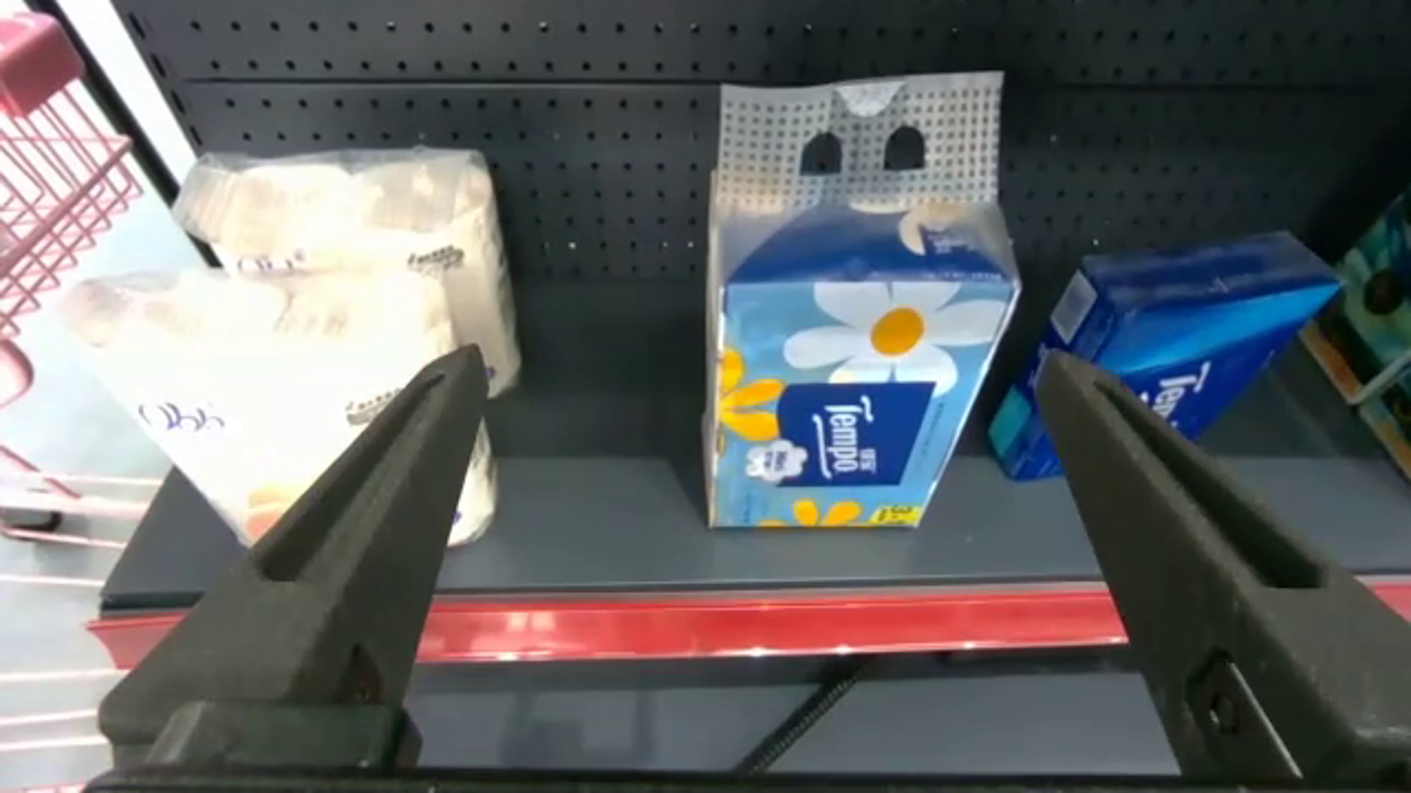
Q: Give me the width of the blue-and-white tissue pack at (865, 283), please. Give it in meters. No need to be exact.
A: 0.14 m
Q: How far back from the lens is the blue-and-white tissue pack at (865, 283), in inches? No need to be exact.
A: 13 in
